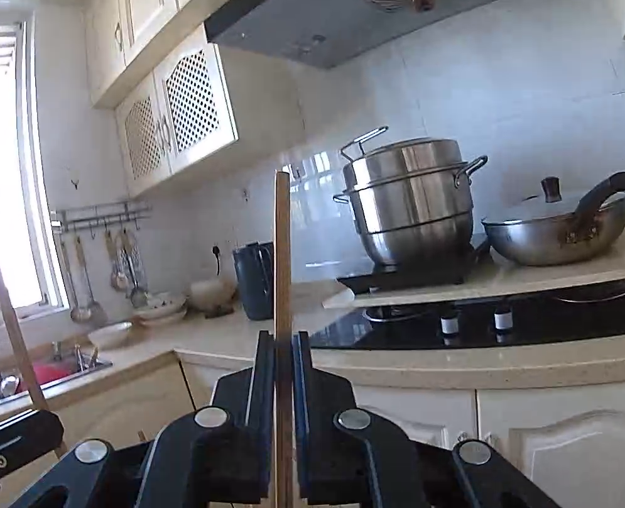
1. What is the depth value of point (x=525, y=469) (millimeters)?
492
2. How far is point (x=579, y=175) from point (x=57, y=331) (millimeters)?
1804
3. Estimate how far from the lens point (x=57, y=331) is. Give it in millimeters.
1242
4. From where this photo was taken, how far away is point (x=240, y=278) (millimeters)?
1187
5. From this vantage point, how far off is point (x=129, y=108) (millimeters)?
1452
